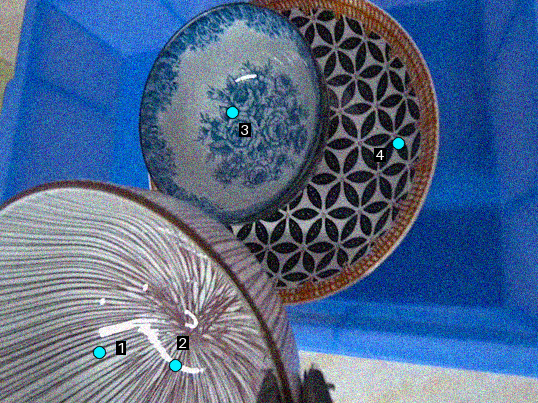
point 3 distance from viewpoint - 24.3 cm
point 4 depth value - 23.1 cm
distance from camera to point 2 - 15.1 cm
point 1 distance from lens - 14.7 cm
